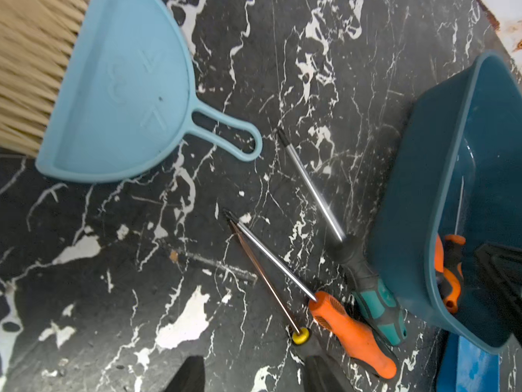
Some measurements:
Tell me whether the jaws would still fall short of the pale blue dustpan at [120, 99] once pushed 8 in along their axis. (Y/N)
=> N.
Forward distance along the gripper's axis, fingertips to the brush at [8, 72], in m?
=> 0.080 m.
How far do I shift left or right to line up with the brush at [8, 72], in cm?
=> Left by 12.0 cm.
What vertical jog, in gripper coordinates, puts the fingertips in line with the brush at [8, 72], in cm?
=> Up by 9.4 cm.
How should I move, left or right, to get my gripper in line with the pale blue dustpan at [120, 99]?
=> Left.
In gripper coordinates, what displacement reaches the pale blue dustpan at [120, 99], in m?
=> Left by 0.078 m / up by 0.082 m / forward by 0.099 m.
